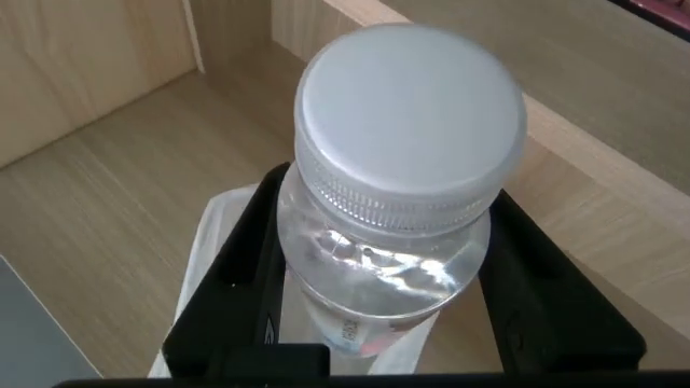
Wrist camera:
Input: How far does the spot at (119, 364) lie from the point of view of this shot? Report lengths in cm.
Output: 34.5 cm
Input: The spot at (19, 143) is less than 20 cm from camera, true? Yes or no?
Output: no
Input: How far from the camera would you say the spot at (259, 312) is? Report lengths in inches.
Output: 2.9 in
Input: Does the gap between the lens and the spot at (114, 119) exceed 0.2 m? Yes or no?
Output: yes
